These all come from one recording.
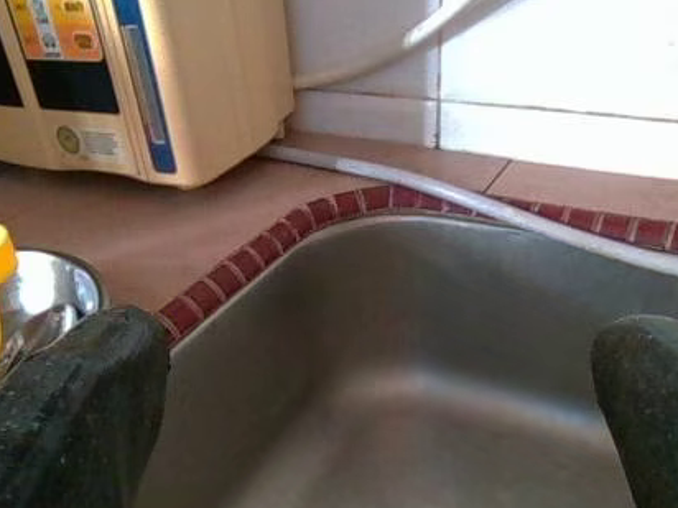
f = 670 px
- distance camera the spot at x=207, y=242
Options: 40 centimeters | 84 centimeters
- 40 centimeters
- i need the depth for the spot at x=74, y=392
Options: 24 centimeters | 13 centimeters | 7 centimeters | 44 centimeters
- 7 centimeters
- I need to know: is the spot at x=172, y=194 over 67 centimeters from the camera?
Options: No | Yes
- No
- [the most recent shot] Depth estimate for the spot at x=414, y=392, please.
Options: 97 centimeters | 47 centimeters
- 47 centimeters
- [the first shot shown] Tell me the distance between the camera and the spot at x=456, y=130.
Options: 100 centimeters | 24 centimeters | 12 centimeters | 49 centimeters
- 49 centimeters
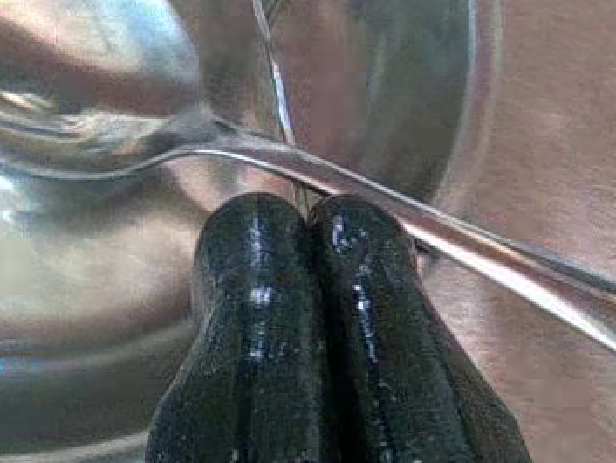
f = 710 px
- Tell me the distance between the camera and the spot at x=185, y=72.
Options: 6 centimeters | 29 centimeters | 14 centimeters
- 14 centimeters
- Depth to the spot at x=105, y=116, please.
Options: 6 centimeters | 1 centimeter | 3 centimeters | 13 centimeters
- 13 centimeters
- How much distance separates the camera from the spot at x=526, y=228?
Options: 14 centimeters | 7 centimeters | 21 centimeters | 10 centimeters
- 14 centimeters
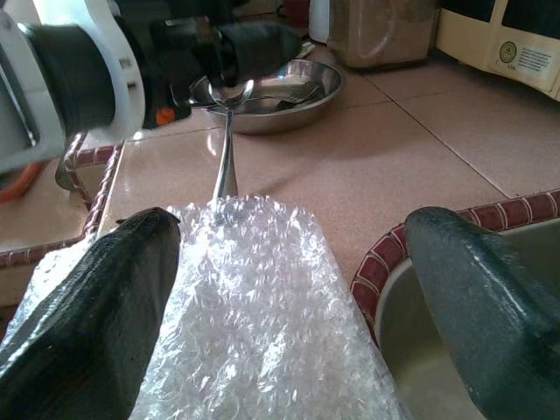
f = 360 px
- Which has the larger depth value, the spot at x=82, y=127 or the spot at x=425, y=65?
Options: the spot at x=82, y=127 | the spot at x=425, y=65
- the spot at x=425, y=65
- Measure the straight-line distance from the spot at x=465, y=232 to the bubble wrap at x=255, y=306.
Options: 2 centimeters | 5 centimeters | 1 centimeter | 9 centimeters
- 9 centimeters
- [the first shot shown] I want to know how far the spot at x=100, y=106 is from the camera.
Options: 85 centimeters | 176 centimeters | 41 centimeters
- 41 centimeters
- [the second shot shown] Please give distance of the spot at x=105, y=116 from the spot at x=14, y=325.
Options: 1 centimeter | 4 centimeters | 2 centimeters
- 4 centimeters
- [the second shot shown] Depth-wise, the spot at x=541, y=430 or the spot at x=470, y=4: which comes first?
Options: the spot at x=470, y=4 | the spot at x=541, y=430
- the spot at x=541, y=430
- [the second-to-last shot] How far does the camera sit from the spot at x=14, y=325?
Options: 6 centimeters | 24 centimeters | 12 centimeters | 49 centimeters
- 12 centimeters
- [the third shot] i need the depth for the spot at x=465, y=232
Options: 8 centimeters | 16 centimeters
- 8 centimeters
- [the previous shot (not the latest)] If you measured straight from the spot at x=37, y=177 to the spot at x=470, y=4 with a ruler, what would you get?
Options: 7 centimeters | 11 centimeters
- 11 centimeters
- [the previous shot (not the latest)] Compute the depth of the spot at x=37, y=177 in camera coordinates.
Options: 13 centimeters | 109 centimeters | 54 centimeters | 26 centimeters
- 13 centimeters
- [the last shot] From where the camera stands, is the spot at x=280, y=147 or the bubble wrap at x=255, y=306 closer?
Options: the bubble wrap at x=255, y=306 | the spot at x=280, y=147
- the bubble wrap at x=255, y=306
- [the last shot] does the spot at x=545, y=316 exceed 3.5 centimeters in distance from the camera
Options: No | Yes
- Yes
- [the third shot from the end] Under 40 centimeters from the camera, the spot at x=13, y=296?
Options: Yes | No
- Yes
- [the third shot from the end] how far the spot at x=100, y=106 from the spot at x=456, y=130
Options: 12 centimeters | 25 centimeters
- 25 centimeters
